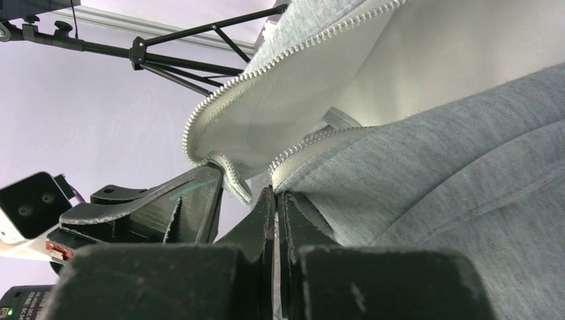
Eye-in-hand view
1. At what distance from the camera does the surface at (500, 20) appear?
Approximately 19.2cm
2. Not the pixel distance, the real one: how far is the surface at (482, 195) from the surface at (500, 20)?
Approximately 13.8cm
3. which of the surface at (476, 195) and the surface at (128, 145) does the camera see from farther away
The surface at (128, 145)
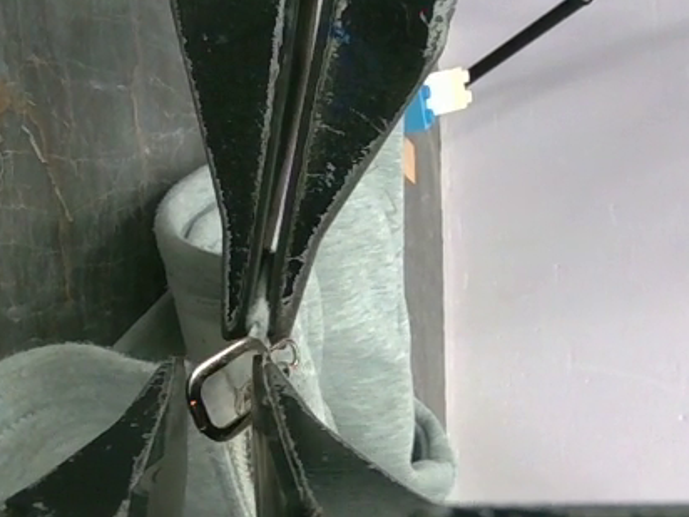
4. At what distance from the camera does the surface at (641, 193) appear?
Approximately 72.5cm
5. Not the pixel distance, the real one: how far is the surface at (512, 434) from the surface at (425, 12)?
Approximately 62.8cm
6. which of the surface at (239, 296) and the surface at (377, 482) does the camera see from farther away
The surface at (239, 296)
